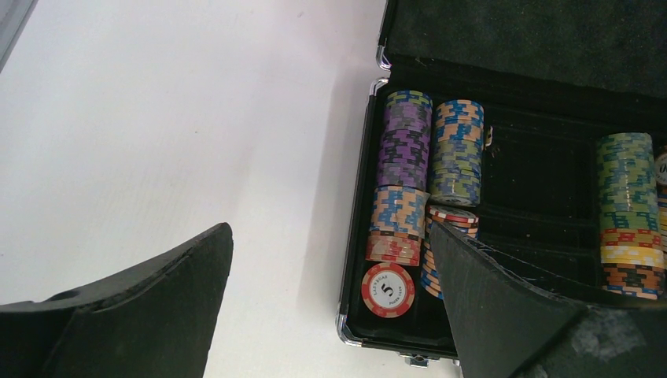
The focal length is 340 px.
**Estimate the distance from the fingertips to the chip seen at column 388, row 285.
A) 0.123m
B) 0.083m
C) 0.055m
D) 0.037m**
A

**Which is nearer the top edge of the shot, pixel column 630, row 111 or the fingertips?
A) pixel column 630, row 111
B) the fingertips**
A

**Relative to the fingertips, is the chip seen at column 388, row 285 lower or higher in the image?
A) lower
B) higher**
A

